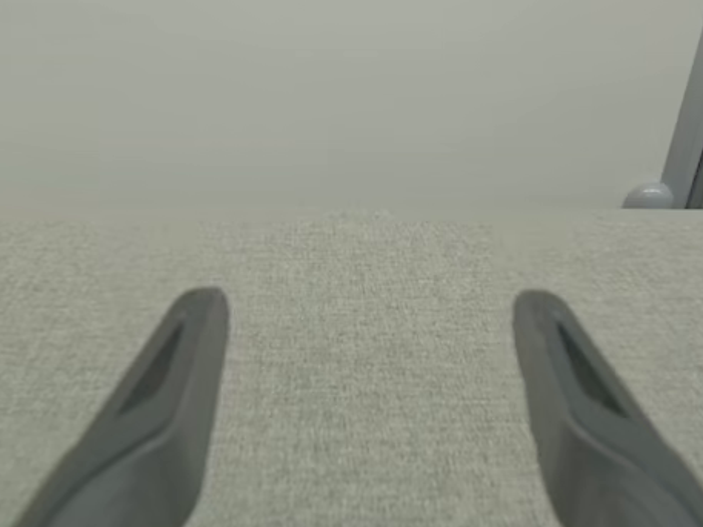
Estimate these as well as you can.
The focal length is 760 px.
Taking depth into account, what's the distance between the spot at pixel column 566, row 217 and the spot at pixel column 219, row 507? It's about 17.8cm.
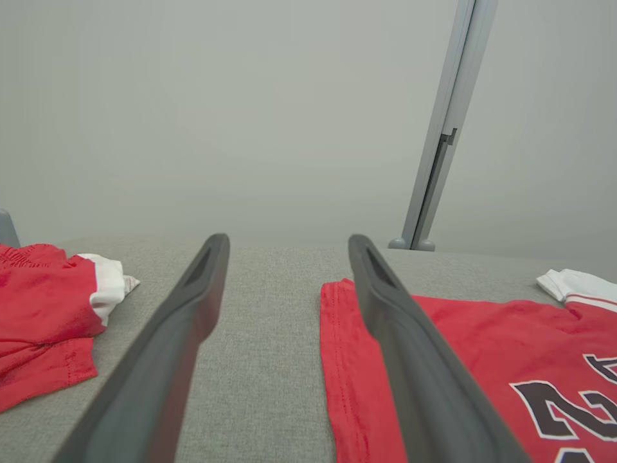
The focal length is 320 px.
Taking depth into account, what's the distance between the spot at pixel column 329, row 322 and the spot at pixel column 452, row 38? It's about 58.0cm.
